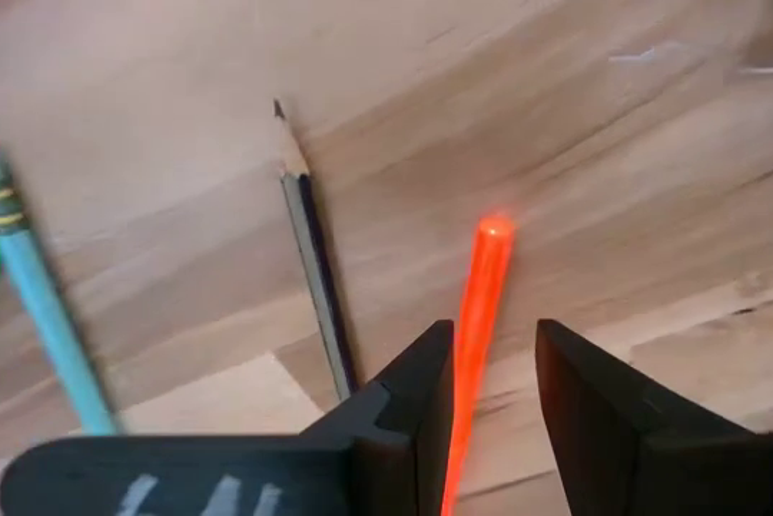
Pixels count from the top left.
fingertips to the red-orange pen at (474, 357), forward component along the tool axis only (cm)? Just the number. 2.4
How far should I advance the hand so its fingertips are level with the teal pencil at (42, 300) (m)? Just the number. 0.025
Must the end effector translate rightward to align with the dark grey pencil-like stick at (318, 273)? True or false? false
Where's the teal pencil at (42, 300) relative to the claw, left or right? left
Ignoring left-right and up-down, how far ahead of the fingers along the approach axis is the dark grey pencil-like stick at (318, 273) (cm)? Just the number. 2.2
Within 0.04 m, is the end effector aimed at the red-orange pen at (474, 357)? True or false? true
